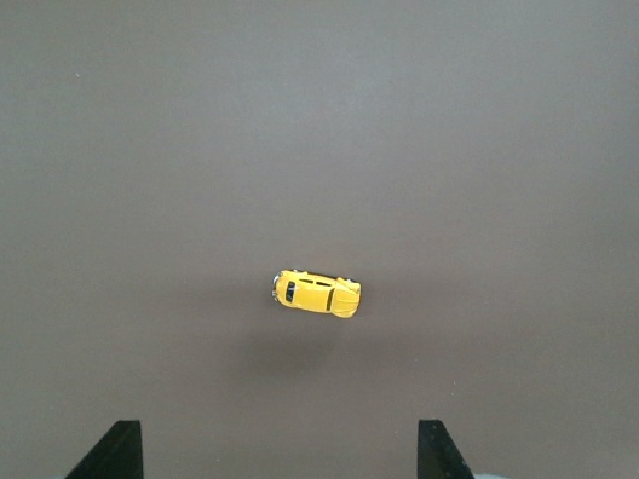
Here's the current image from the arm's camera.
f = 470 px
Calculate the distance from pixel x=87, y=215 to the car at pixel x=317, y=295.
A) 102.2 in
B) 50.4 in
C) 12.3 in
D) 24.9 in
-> C
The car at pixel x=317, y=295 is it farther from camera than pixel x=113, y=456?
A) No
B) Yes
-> B
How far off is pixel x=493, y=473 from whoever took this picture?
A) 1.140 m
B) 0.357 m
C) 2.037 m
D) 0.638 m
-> D
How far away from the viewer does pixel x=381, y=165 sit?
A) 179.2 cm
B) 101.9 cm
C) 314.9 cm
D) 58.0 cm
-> D
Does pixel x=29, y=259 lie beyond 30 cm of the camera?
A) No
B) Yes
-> B
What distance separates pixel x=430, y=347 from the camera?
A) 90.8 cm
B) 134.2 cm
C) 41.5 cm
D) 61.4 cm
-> D
